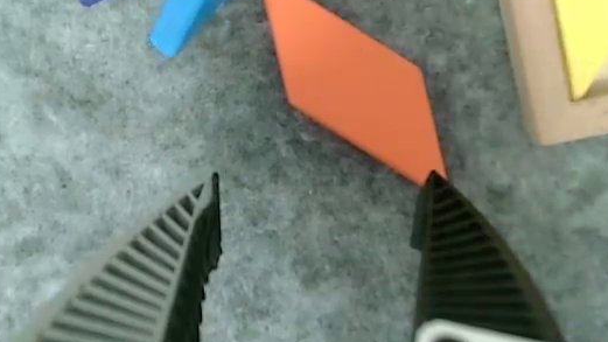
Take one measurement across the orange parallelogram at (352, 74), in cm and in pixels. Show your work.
True size: about 2.5 cm
Edge pixels: (321, 124), (374, 40)
Apparent size = sqrt((374 - 321)^2 + (124 - 40)^2) = 99 px
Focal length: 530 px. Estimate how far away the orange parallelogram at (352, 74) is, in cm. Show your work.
Depth = focal length * true size / apparent size = 530 * 2.5 / 99 = 13.4 cm
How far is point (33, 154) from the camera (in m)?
0.148
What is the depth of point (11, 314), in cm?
15.1
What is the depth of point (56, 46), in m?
0.146
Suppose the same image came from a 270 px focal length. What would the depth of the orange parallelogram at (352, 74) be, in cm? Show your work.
Depth = focal length * true size / apparent size = 270 * 2.5 / 99 = 6.8 cm
